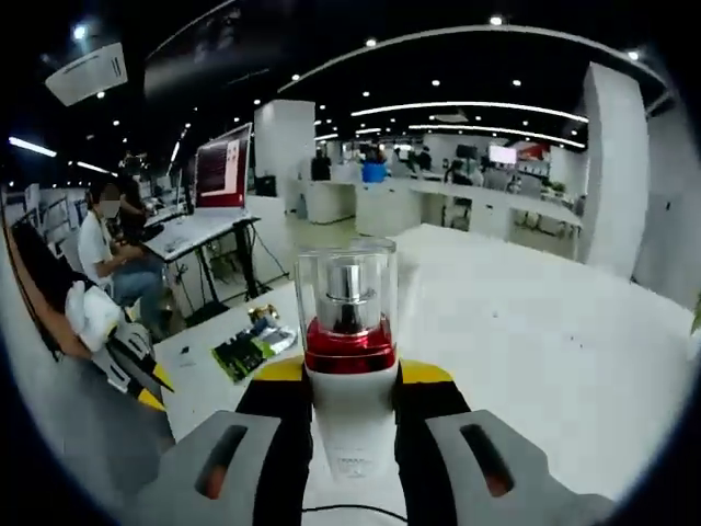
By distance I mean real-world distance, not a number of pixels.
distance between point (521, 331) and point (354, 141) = 535.2 centimeters
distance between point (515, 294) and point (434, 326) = 26.8 centimeters
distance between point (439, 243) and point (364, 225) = 231.9 centimeters
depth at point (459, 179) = 321.0 centimeters
